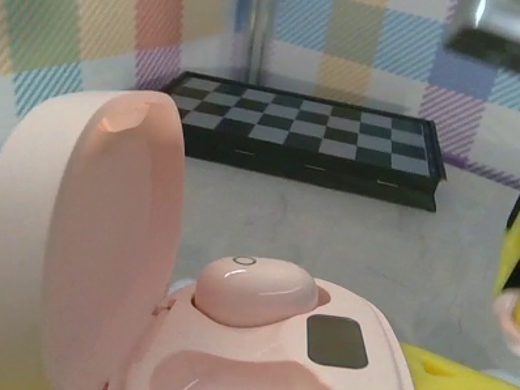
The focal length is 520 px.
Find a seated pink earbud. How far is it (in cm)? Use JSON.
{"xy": [240, 291], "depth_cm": 8.2}
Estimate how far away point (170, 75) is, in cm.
75.0
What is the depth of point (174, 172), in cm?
9.5
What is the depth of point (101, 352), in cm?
6.8
